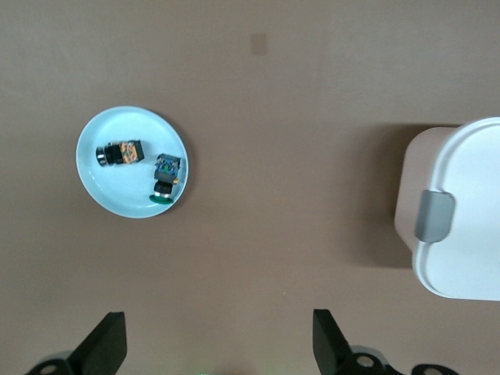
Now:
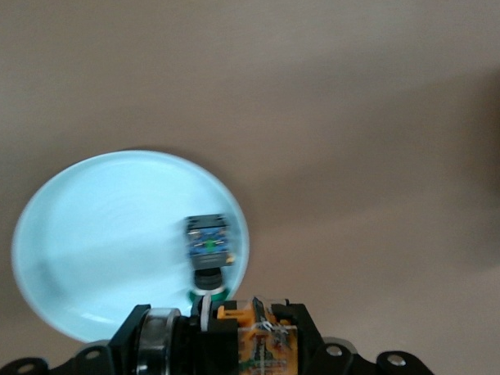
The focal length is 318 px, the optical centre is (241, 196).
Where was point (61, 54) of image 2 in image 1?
[126, 58]
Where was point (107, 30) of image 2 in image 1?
[148, 52]
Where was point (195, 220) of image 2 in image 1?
[164, 155]
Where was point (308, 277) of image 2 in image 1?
[224, 216]
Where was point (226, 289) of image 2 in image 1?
[170, 197]
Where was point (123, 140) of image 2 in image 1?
[142, 104]
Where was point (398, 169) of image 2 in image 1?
[294, 168]
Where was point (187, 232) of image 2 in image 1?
[157, 158]
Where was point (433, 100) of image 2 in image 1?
[323, 131]
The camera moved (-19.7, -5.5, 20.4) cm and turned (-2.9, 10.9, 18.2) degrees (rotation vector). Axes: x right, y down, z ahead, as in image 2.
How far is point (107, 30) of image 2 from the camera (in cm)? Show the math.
Match in image 1: (148, 52)
Lens distortion: small
Without the rotation = (148, 52) rotated by (2.9, -10.9, -18.2) degrees = (26, 69)
Shift in x = 26 - 107 = -81 px
Pixels from centre = 26 - 241 = -215 px
Depth = (focal length * move right - pixels from centre * move ahead) / shift = (318 * (-19.7) - (-215) * 20.4) / (-81) = (-6264.6 - (-4386)) / (-81) = -1878.6 / (-81) = 23.2 cm
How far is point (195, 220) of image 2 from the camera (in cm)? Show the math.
Match in image 1: (164, 155)
Lens distortion: small
Without the rotation = (164, 155) rotated by (2.9, -10.9, -18.2) degrees = (84, 174)
Shift in x = 84 - 195 = -111 px
Pixels from centre = 84 - 241 = -157 px
Depth = (focal length * move right - pixels from centre * move ahead) / shift = (318 * (-19.7) - (-157) * 20.4) / (-111) = (-6264.6 - (-3202.8)) / (-111) = -3061.8 / (-111) = 27.6 cm
